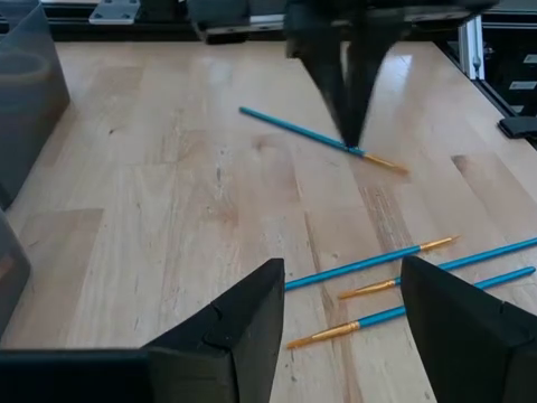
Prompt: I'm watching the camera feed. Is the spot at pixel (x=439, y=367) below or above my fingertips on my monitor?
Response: below

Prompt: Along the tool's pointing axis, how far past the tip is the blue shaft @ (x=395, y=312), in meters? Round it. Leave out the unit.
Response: 0.08

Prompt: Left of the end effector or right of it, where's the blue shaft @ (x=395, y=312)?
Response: right

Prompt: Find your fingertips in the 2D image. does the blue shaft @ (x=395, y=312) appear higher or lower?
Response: lower

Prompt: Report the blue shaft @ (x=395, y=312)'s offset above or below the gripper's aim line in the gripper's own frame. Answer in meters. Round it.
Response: down 0.08

